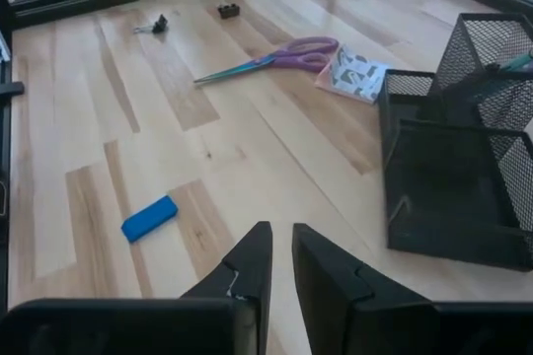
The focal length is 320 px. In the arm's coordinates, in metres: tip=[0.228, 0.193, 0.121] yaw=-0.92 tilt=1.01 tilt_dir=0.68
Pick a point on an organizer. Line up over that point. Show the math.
Organizer: at (475, 208)
Going straight down, the gripper lands at: (275, 331)
Error right in the image ≈ 0.179 m
Error up in the image ≈ 0.098 m
Image right, in the arm's axes = (cos(yaw), sin(yaw)) = (cos(-0.92), sin(-0.92)) = (0.606, -0.796)
Image up, in the arm's axes = (-sin(yaw), cos(yaw)) = (0.796, 0.606)
Move = error right * image right + error up * image up = 0.179 * (0.606, -0.796) + 0.098 * (0.796, 0.606) = (0.186, -0.083) m
New position = tip + move = (0.228, 0.193) + (0.186, -0.083) = (0.414, 0.110) m
Distance to move = sqrt(0.186^2 + (-0.083)^2) = 0.204 m
Lined up before the move (within 0.02 m)? 0.204 >= 0.02, so no
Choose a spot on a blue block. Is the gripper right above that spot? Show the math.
Blue block: at (144, 221)
Going straight down, the gripper lands at: (275, 331)
Error right in the image ≈ -0.112 m
Error up in the image ≈ 0.090 m
Image right, in the arm's axes = (cos(yaw), sin(yaw)) = (cos(-0.92), sin(-0.92)) = (0.606, -0.796)
Image up, in the arm's axes = (-sin(yaw), cos(yaw)) = (0.796, 0.606)
Move = error right * image right + error up * image up = -0.112 * (0.606, -0.796) + 0.090 * (0.796, 0.606) = (0.004, 0.144) m
New position = tip + move = (0.228, 0.193) + (0.004, 0.144) = (0.232, 0.337) m
Distance to move = sqrt(0.004^2 + 0.144^2) = 0.144 m
Lined up (within 0.02 m)? 0.144 >= 0.02, so no
